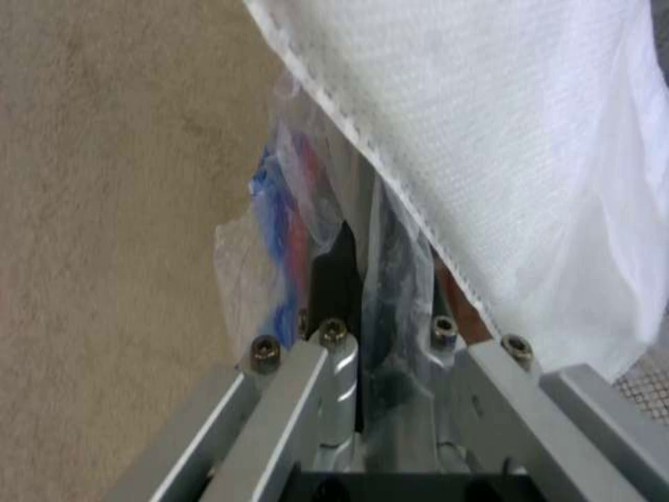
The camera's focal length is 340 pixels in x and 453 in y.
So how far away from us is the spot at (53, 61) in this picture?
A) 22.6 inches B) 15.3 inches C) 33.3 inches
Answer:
B
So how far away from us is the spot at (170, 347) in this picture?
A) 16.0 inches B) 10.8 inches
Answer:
A
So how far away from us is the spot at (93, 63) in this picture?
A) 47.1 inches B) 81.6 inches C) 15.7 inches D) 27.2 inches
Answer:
C
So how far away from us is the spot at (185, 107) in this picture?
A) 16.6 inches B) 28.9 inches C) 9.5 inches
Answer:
A
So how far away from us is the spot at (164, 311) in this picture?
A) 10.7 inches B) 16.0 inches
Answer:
B
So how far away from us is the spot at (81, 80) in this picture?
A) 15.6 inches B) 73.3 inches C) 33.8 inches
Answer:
A
